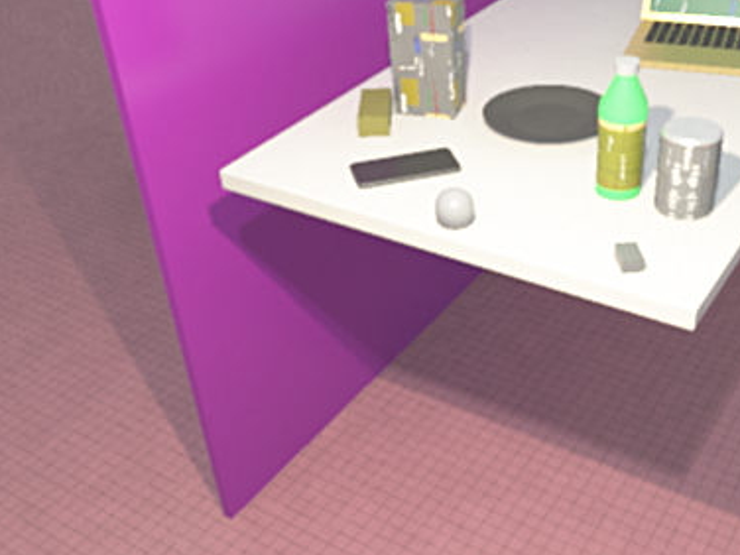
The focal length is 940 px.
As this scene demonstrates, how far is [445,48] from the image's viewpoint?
1.38 meters

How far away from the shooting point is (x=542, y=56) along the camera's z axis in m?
1.62

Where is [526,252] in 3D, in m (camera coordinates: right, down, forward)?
(0.187, -0.029, 1.119)

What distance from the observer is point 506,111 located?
4.701ft

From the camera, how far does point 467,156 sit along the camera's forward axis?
1337 millimetres

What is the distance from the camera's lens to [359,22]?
70.47 inches

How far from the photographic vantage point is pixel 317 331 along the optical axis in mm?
1957

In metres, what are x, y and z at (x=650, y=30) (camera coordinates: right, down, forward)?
(0.497, -0.437, 1.653)

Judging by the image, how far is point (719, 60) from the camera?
1.52m

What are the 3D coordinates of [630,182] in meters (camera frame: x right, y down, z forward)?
(0.332, -0.122, 1.184)

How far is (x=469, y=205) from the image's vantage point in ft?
3.77

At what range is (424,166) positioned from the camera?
1.30m
